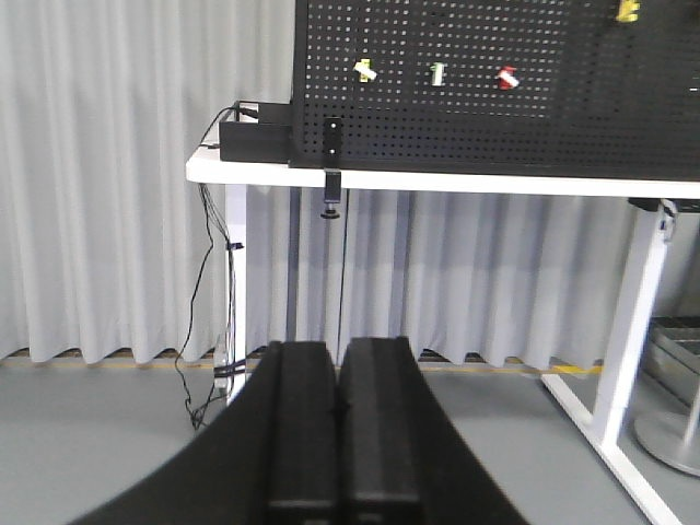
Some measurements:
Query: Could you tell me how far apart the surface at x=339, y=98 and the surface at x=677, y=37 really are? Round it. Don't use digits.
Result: two feet
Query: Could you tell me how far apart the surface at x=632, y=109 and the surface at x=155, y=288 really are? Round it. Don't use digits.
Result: five feet
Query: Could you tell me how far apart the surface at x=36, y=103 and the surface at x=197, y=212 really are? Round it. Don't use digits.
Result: two feet
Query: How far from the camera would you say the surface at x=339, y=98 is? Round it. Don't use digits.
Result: three feet
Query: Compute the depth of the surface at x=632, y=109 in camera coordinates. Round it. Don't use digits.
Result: three feet
